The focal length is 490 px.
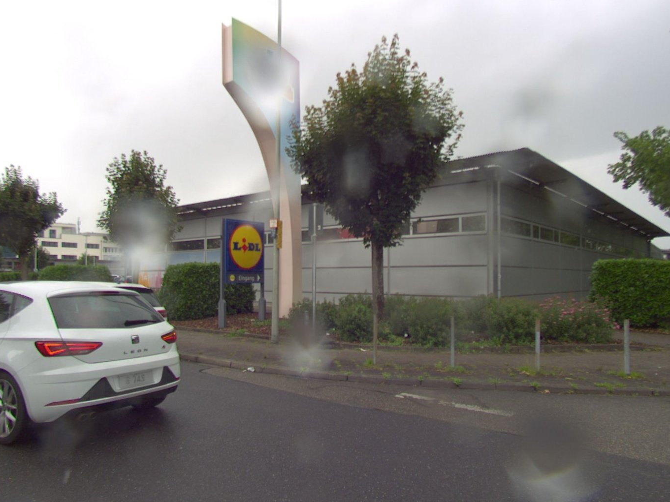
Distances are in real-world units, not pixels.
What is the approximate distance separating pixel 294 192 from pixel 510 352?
26.9ft

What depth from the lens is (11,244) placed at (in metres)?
26.4

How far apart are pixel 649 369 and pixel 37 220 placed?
2806cm

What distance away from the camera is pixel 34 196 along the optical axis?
27.2 m

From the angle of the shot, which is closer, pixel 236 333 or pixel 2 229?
pixel 236 333

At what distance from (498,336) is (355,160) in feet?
15.5

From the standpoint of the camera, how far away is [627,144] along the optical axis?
94.5ft

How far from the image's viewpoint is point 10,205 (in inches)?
1002

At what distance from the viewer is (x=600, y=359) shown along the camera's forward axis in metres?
8.70

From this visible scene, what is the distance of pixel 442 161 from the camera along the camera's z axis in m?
12.5

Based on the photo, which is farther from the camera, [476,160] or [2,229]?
[2,229]

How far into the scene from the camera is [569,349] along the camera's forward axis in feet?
31.8

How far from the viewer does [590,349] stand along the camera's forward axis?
966 cm

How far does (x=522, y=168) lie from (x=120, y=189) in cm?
1495

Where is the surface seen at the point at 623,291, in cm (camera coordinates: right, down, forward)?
(744, 104, 1320)

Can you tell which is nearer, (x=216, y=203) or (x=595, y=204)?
(x=216, y=203)

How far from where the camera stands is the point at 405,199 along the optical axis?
466 inches

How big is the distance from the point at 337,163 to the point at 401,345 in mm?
4064

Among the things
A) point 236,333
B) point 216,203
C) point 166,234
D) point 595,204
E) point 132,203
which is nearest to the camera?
point 236,333

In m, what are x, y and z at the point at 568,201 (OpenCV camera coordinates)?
(10.02, -2.05, 21.97)

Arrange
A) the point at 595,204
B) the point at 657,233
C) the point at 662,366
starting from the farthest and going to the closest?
the point at 657,233 > the point at 595,204 > the point at 662,366

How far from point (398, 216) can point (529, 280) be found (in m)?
9.03

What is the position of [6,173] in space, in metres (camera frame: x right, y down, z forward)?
(-18.14, -4.16, 26.13)
